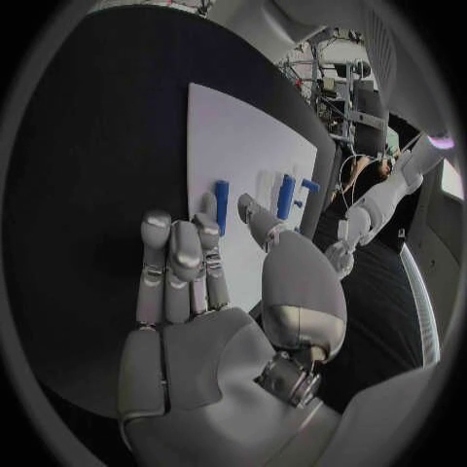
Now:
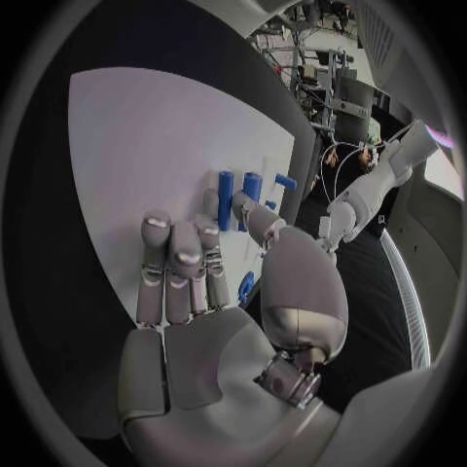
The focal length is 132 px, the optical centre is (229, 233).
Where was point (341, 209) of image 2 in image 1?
[357, 214]
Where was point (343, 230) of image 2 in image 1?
[359, 232]
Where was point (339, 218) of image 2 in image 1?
[355, 222]
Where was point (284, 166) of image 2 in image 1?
[308, 173]
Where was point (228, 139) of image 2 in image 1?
[272, 148]
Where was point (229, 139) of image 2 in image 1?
[273, 149]
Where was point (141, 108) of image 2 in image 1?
[229, 119]
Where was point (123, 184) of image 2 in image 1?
[214, 165]
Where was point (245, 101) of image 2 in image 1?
[283, 121]
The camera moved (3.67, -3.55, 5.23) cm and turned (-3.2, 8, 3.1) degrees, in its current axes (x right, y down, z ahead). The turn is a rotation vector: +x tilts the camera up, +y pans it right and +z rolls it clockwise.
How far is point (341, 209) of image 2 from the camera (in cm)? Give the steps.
In image 1: (357, 214)
Lens distortion: too large to triangulate
Depth by eye ≈ 30.1 cm
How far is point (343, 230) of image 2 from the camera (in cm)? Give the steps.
In image 1: (359, 232)
Lens distortion: too large to triangulate
Depth by eye ≈ 29.3 cm
